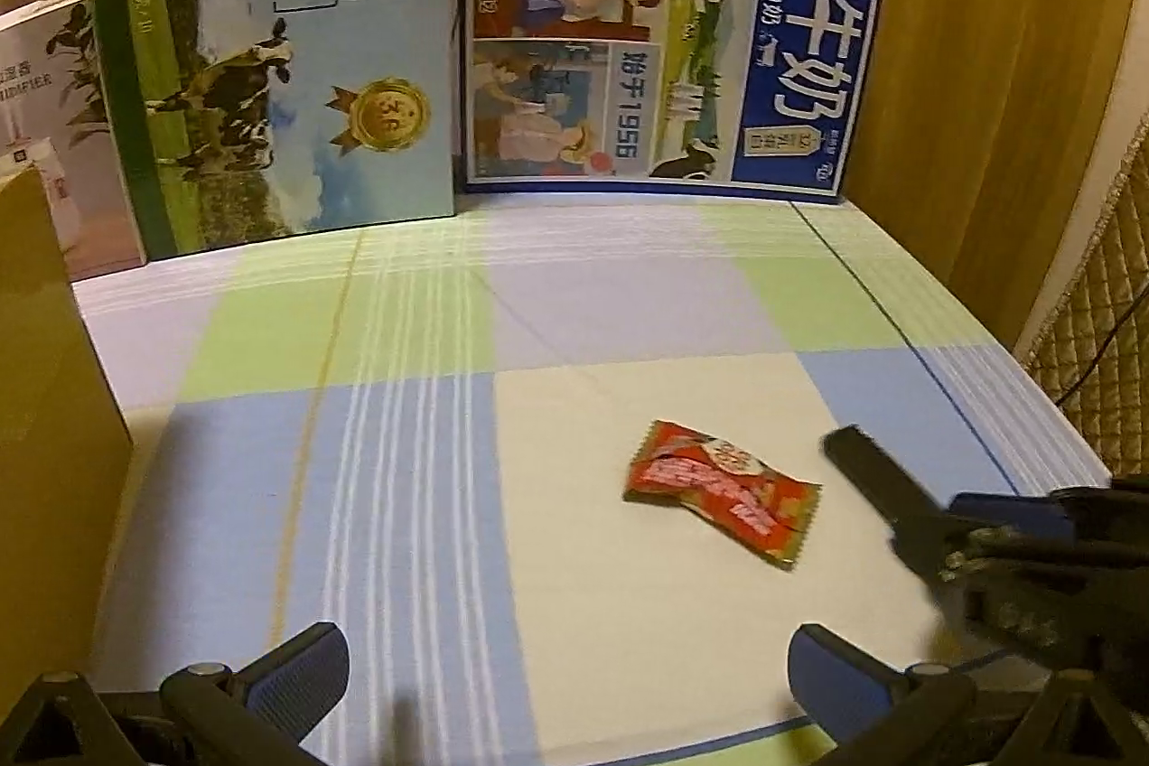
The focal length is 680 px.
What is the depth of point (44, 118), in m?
0.262
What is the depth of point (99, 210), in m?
0.318
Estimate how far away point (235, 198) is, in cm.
34.5
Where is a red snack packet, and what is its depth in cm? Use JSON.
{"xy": [685, 465], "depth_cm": 23.6}
